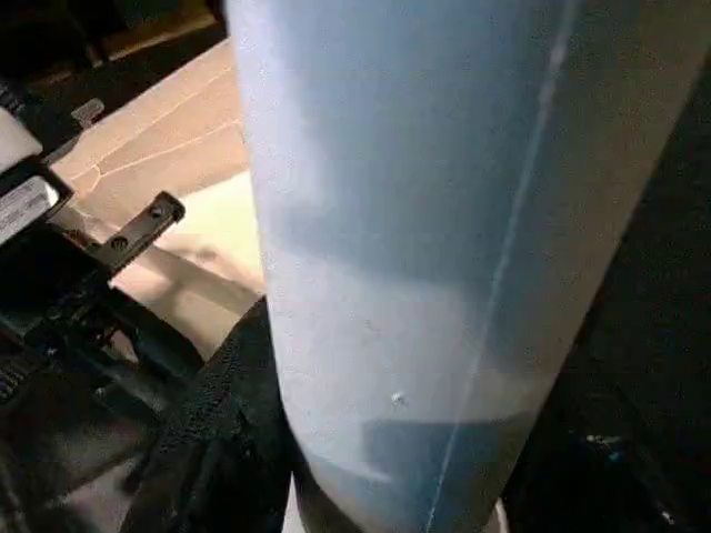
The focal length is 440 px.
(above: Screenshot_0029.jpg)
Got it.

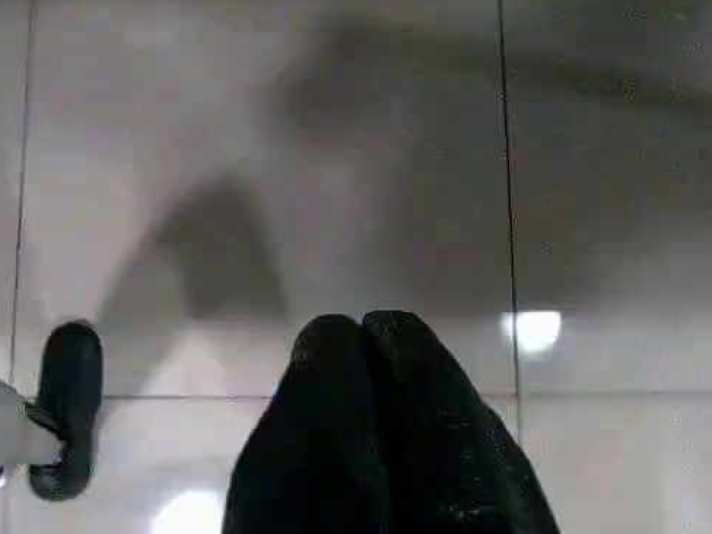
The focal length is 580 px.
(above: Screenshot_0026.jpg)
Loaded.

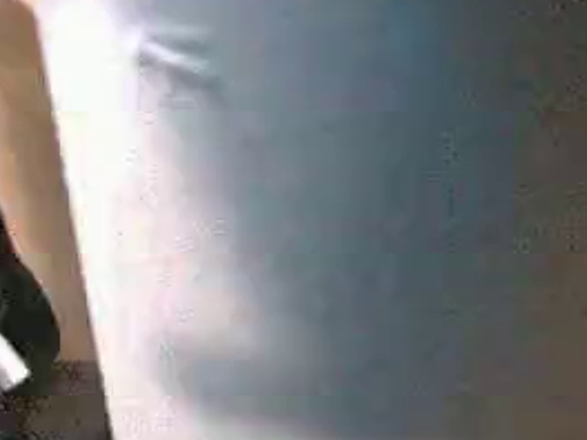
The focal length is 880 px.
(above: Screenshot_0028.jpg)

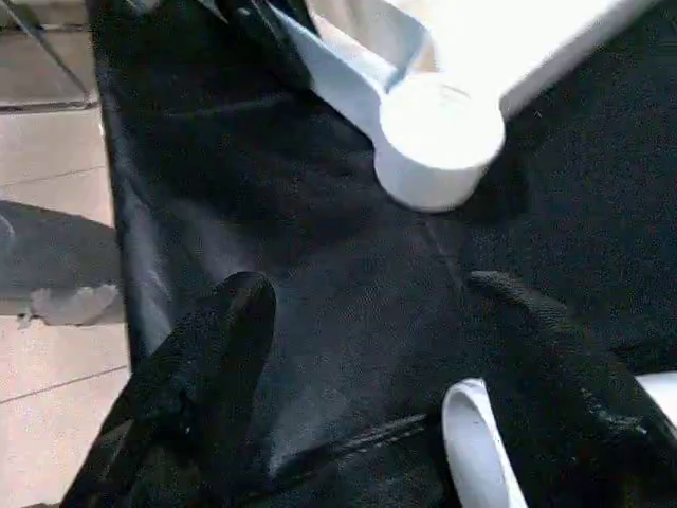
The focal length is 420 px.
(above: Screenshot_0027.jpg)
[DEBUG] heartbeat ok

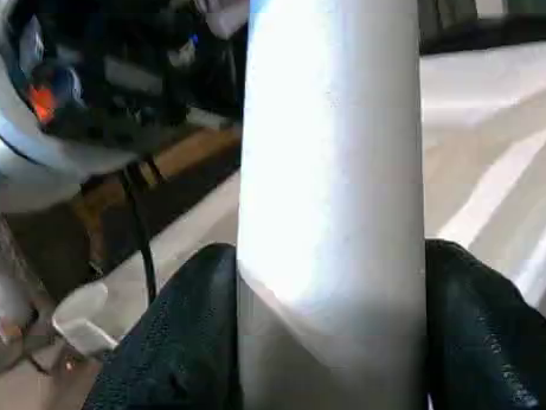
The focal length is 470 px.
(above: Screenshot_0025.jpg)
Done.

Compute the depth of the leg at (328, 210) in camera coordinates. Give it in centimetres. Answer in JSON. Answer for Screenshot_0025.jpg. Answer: {"value_cm": 8.2}
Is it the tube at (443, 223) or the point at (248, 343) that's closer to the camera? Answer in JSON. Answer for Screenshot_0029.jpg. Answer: {"value": "tube at (443, 223)"}
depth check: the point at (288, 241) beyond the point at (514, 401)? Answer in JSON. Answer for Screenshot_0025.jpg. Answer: {"value": true}
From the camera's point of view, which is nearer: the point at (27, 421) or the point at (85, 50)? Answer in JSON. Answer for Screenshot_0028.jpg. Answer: {"value": "point at (85, 50)"}
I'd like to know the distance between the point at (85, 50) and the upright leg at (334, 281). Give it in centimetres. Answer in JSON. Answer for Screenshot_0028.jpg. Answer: {"value_cm": 1.8}
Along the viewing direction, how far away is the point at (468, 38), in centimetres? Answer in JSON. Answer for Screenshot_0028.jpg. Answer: {"value_cm": 4.2}
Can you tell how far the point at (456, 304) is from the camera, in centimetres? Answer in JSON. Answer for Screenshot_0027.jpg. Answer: {"value_cm": 19.3}
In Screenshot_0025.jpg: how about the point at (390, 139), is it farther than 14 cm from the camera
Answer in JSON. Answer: {"value": false}
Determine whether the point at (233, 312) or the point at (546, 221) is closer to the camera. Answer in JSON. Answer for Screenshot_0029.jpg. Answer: {"value": "point at (546, 221)"}
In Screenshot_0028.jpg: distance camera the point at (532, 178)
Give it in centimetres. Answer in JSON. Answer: {"value_cm": 4.5}
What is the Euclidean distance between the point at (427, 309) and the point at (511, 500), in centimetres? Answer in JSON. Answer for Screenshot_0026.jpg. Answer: {"value_cm": 42.1}
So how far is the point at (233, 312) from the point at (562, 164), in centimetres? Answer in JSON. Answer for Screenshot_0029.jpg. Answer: {"value_cm": 23.3}
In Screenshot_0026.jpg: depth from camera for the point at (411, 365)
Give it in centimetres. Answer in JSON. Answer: {"value_cm": 10.3}
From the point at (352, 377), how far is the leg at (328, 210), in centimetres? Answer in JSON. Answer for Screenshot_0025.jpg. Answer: {"value_cm": 2.9}
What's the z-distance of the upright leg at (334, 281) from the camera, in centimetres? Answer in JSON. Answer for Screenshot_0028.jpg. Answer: {"value_cm": 5.0}
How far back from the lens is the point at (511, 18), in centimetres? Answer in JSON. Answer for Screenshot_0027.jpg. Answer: {"value_cm": 28.3}
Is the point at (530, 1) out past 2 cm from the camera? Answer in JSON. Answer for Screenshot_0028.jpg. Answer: {"value": true}
